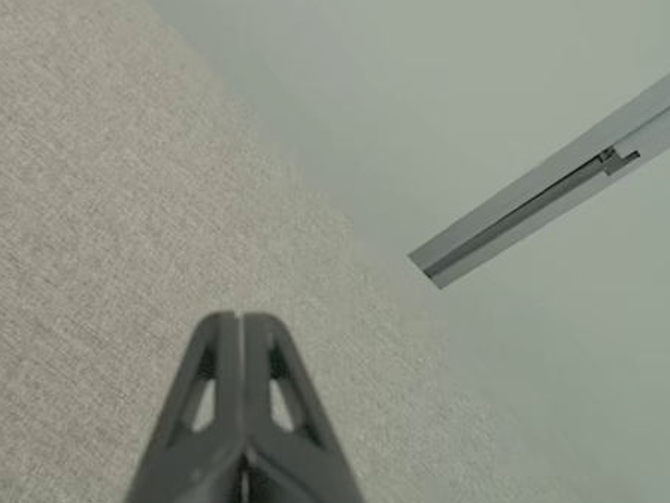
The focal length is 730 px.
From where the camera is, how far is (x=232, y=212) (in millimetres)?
315

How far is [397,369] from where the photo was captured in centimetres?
34.7

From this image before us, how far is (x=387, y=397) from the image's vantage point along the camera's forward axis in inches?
12.81

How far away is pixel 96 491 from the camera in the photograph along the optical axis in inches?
7.41

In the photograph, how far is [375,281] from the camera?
15.15 inches

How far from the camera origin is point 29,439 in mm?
181

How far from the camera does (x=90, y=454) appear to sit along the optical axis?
0.631ft

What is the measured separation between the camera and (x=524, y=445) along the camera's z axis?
41.7cm

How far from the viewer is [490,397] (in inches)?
16.37
